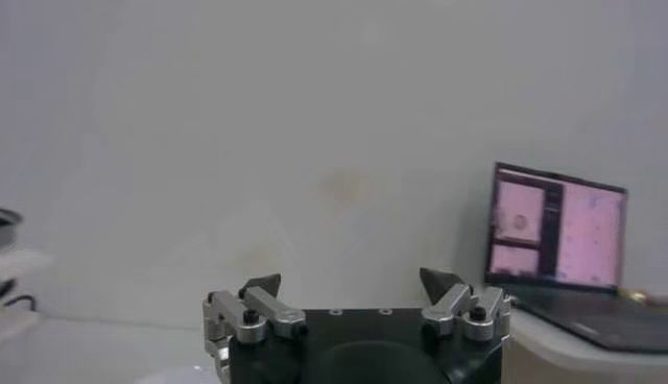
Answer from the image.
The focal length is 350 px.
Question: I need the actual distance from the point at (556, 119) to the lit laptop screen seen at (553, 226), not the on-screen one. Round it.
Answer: 26 cm

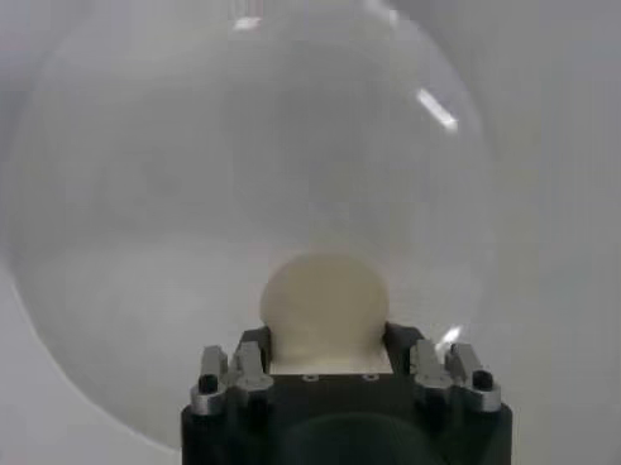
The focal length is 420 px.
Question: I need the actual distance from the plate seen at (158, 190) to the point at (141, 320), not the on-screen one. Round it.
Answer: 8 cm

